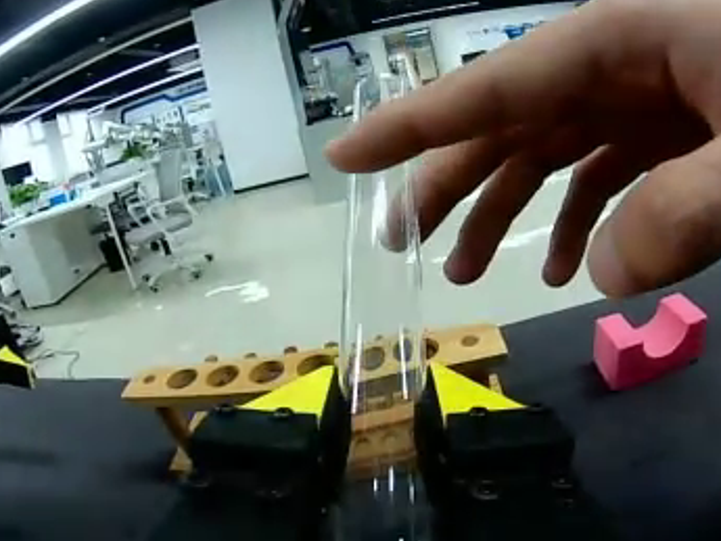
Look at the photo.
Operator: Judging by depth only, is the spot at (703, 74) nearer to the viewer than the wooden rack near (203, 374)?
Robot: Yes
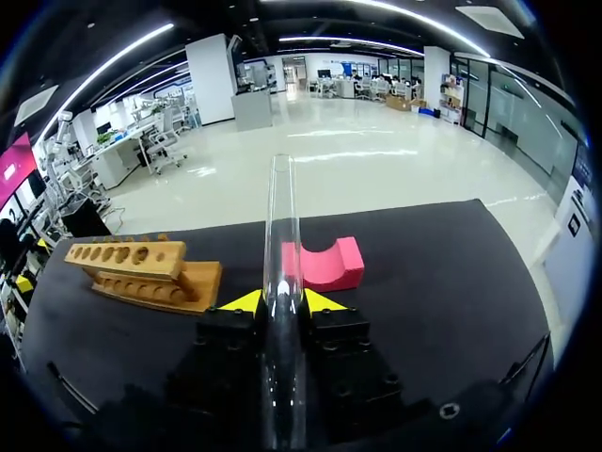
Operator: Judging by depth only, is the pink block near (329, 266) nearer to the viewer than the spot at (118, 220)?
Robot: Yes
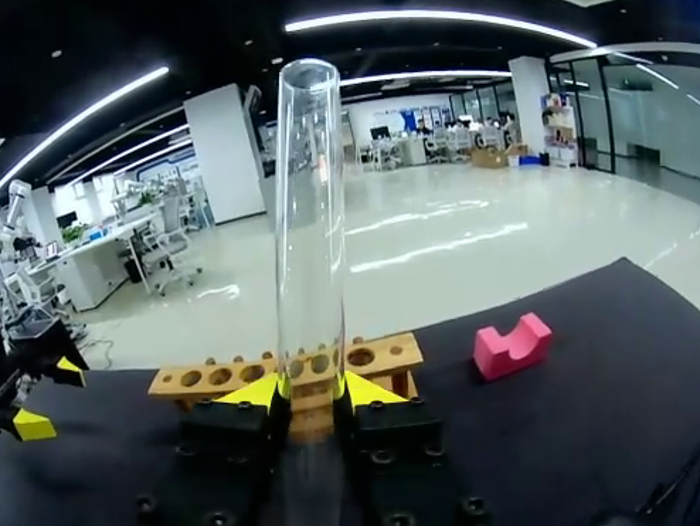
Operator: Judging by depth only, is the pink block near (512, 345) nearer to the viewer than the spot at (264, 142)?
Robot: Yes
